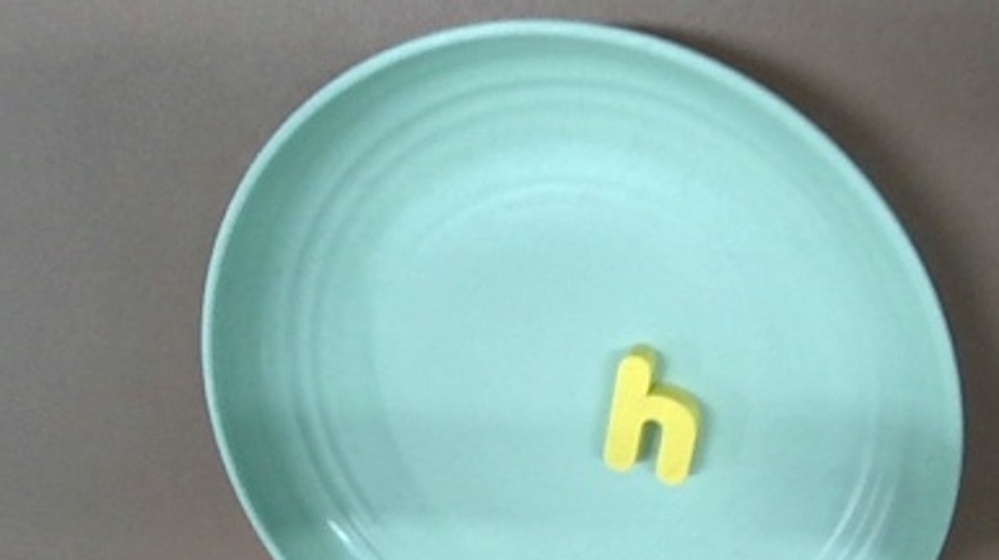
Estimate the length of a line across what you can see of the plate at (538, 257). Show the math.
True span ≈ 19.5 cm
Opposite edges: (204, 331), (958, 406)
Apparent span = √((958 − 204)² + (406 − 331)²) = 758 px
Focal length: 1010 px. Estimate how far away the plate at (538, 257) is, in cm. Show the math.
Distance from the camera = focal length × true span / apparent span = 1010 × 19.5 / 758 = 26.0 cm
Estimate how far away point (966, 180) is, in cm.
23.4
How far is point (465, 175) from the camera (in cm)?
25.9
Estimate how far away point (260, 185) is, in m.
0.250
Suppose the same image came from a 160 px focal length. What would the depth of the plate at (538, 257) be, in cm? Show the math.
Distance from the camera = focal length × true span / apparent span = 160 × 19.5 / 758 = 4.1 cm
